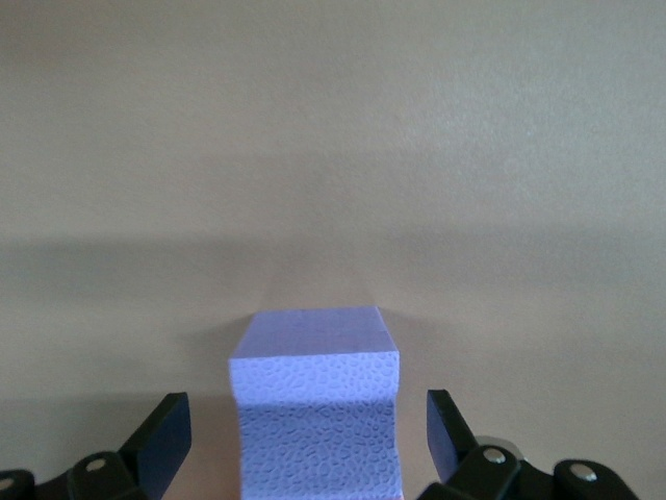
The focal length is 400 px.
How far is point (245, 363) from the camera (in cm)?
14.2
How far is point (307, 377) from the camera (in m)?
0.143
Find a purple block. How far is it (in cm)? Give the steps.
Position in the image: (315, 372)
Edges: (238, 406), (394, 403)
Size in the image = √((394 − 238)² + (406 − 403)²) = 156 px
Actual size ≈ 5.7 cm
Depth = focal length × actual size / size in the image = 400 × 5.7 / 156 = 14.6 cm
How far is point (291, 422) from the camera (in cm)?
14.5
